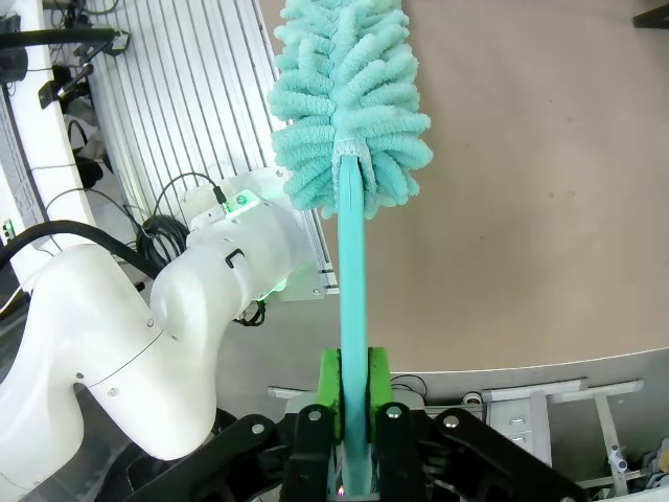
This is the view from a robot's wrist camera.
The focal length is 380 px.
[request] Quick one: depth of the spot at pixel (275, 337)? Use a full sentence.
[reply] The spot at pixel (275, 337) sits 163.2 centimetres from the camera.
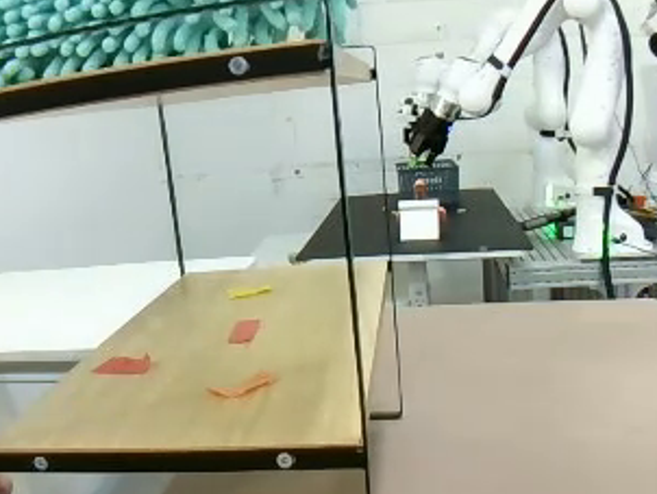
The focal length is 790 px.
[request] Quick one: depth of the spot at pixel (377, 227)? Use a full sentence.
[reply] The spot at pixel (377, 227) sits 223.2 centimetres from the camera.
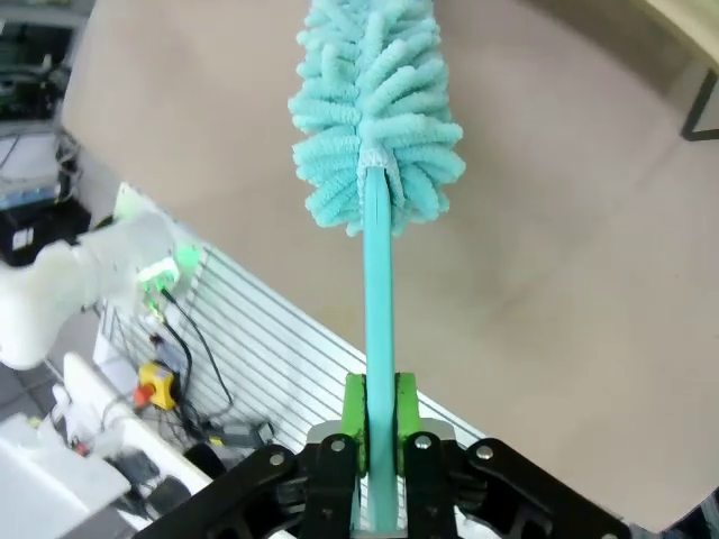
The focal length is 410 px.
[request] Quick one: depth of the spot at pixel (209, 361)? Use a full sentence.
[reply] The spot at pixel (209, 361) sits 74.9 centimetres from the camera.
